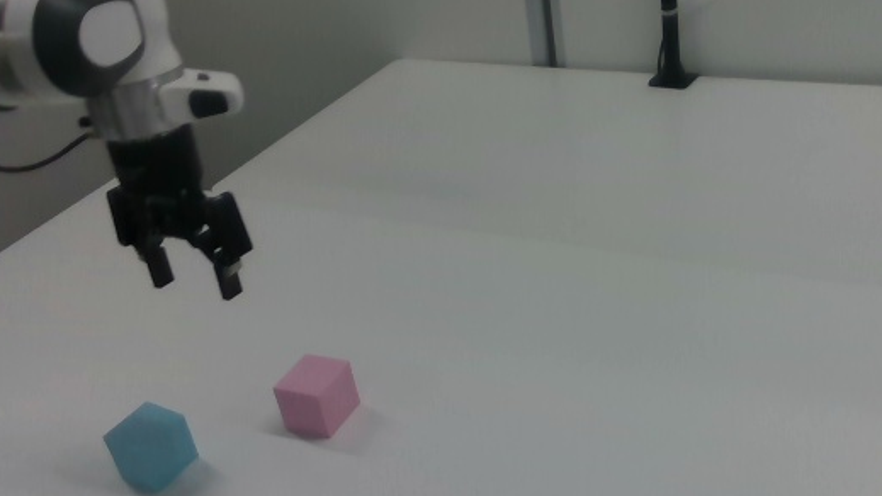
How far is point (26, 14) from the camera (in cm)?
75.7
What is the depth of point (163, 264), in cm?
102.3
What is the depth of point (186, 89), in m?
0.892
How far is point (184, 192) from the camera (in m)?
0.934
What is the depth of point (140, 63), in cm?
86.4
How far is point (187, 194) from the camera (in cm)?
93.4
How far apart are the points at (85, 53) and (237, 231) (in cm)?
22.4
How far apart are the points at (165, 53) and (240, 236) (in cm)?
17.4
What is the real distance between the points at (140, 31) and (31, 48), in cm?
9.6
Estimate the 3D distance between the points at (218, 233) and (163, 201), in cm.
6.6
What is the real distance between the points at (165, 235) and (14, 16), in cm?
26.5
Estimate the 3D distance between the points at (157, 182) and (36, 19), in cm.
19.3
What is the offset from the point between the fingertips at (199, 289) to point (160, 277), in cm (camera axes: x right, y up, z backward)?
-4.2, 1.2, -1.2
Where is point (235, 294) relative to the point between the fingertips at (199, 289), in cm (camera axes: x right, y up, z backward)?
4.2, -0.5, 2.4
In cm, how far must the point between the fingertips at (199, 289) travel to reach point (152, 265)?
5.2
